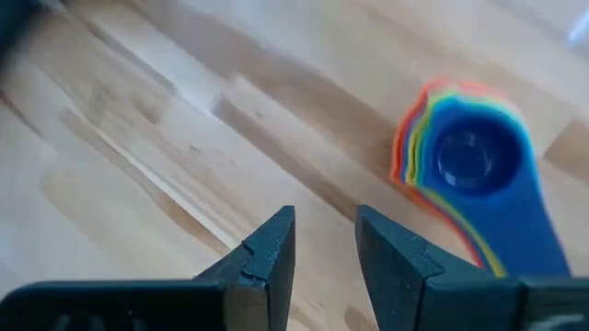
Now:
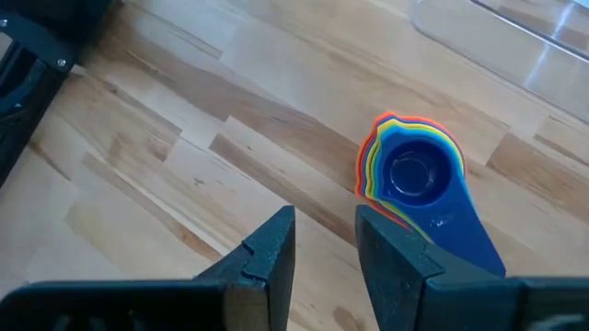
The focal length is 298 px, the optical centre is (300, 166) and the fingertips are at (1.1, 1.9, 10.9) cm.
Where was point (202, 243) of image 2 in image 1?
[194, 221]
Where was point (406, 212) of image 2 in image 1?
[455, 206]
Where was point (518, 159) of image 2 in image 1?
[582, 152]
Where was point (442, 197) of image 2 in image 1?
[503, 189]
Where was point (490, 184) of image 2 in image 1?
[549, 178]
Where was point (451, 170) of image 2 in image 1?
[520, 157]
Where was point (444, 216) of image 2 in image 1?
[503, 211]
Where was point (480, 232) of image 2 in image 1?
[548, 233]
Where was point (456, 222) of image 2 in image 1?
[518, 219]
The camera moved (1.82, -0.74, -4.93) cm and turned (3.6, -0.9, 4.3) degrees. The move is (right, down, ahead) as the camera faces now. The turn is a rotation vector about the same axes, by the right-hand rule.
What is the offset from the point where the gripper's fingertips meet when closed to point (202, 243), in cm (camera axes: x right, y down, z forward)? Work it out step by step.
Match in image 1: (194, 221)
Lens distortion: small
Corrected for the turn = (194, 221) rotated by (-3.6, 0.9, -4.3) degrees = (203, 248)
Parallax in y = 248 - 243 = 5 px, too small to triangulate
Estimated depth ≈ 32.7 cm
Right of the camera = (x - centre x) × depth / focal length = (202 - 300) × 32.7 / 298 = -10.8 cm
Down from the camera = (y - centre y) × depth / focal length = (243 - 166) × 32.7 / 298 = 8.4 cm
From the fingertips = (right, down, depth) - fingertips = (-10.8, 8.4, 32.7) - (1.1, 1.9, 10.9) = (-11.9, 6.5, 21.8) cm
Between the fingers? no
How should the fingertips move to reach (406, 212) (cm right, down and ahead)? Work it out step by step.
Match in image 1: (455, 206)
Lens distortion: small
Corrected for the turn = (455, 206) rotated by (-3.6, 0.9, -4.3) degrees = (466, 213)
Parallax in x = 466 - 406 = 60 px
Pixels from centre = 466 - 300 = 166 px
Depth = (focal length × move right - pixels from centre × move ahead) / parallax = (298 × 1.82 - 166 × (-4.93)) / 60 = (542.36 - (-818.38)) / 60 = 1360.74 / 60 = 22.7 cm
Right of the camera = (x - centre x) × depth / focal length = (406 - 300) × 22.7 / 298 = 8.1 cm
Down from the camera = (y - centre y) × depth / focal length = (212 - 166) × 22.7 / 298 = 3.5 cm
From the fingertips = (right, down, depth) - fingertips = (8.1, 3.5, 22.7) - (1.1, 1.9, 10.9) = (7.0, 1.6, 11.8) cm
Between the fingers? no
